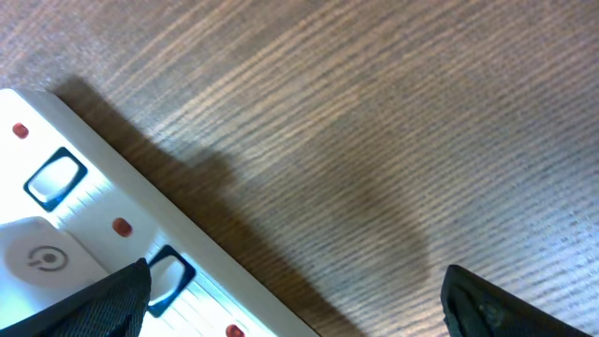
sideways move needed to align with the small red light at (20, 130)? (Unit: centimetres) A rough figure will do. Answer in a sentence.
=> The left-right offset of the small red light at (20, 130) with respect to the end effector is 10 cm left.
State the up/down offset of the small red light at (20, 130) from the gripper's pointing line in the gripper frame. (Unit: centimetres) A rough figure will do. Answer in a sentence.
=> Measured in the wrist cam image, the small red light at (20, 130)'s vertical distance from the end effector's aim line is 4 cm up.
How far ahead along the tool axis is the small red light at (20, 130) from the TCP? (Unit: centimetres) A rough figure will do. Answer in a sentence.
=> The small red light at (20, 130) lies ahead of the gripper tips, along the gripper axis, by 3 cm.
